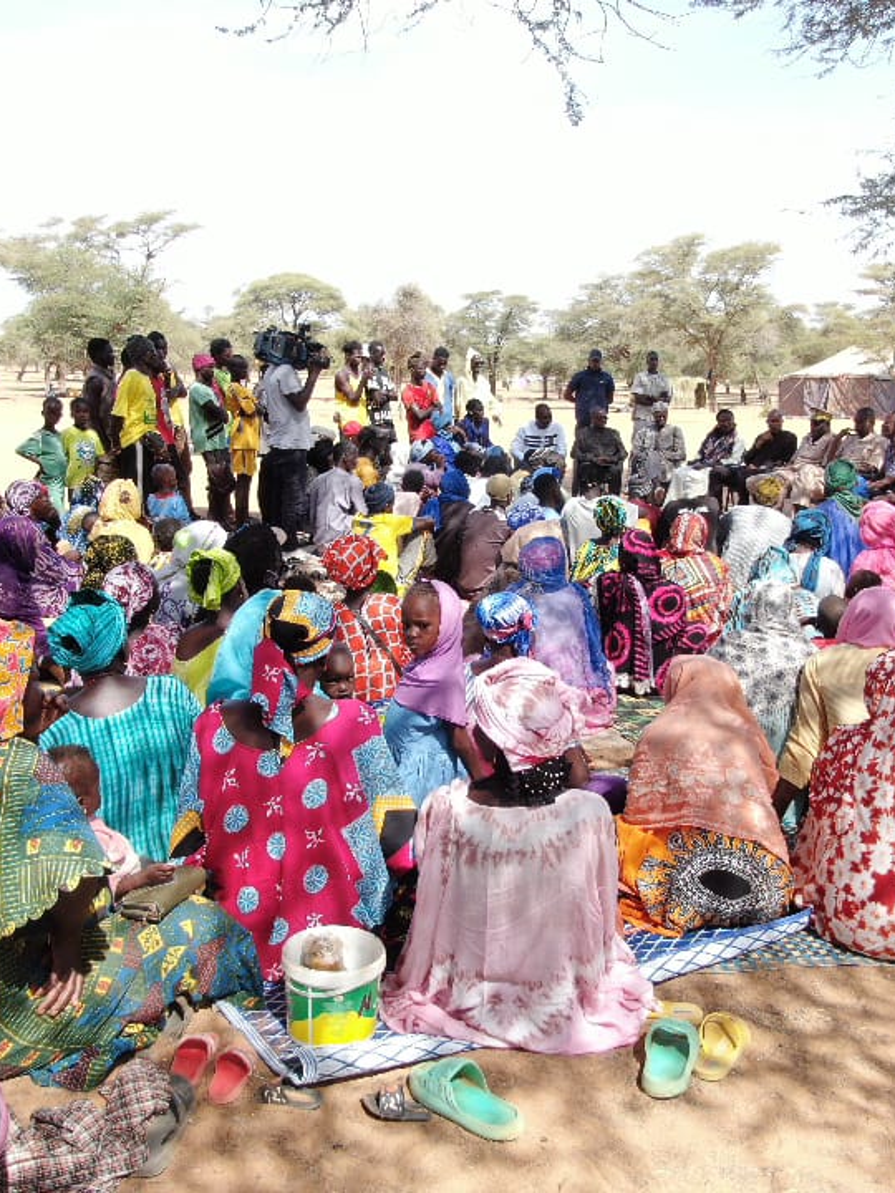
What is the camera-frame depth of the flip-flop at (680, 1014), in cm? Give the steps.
Edge pixels: (653, 1009), (704, 1015)
Actual size parallel to the image plane ≈ 17.3 cm
Size in pixels = √((704 - 653)² + (1015 - 1009)²) = 51 px
Focal length ≈ 1060 px
Depth = focal length × actual size / size in pixels = 1060 × 17.3 / 51 = 359.6 cm
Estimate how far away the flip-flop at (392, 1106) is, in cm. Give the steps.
Edge pixels: (363, 1110), (428, 1110)
Actual size parallel to the image plane ≈ 19.1 cm
Size in pixels = 428 - 363 = 65 px
Depth = focal length × actual size / size in pixels = 1060 × 19.1 / 65 = 311.5 cm
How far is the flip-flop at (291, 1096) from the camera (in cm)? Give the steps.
Edge pixels: (260, 1092), (322, 1101)
Actual size parallel to the image plane ≈ 18.6 cm
Size in pixels = √((322 - 260)² + (1101 - 1092)²) = 63 px
Depth = focal length × actual size / size in pixels = 1060 × 18.6 / 63 = 313.0 cm
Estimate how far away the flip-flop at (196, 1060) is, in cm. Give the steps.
Edge pixels: (207, 1033), (183, 1079)
Actual size parallel to the image plane ≈ 15.7 cm
Size in pixels = √((207 - 183)² + (1079 - 1033)²) = 52 px
Depth = focal length × actual size / size in pixels = 1060 × 15.7 / 52 = 320.0 cm
